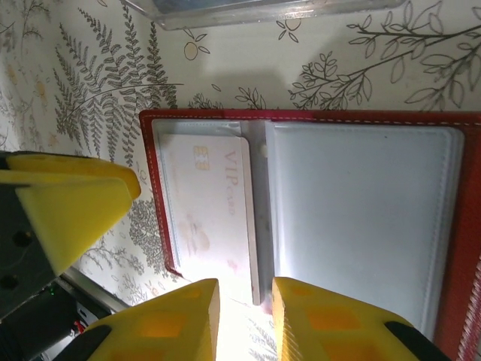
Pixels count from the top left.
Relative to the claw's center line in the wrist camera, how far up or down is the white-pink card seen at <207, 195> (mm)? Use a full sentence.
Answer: Looking through the wrist camera, the vertical separation between the gripper's forward line and the white-pink card seen at <207, 195> is 4 millimeters up.
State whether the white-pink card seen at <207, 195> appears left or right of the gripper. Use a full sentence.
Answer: Compared with the jaws, the white-pink card seen at <207, 195> is off to the left.
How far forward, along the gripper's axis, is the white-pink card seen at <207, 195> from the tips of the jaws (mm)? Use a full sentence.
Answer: Projected onto the approach axis, the distance from the fingertips to the white-pink card seen at <207, 195> comes to 58 millimeters.
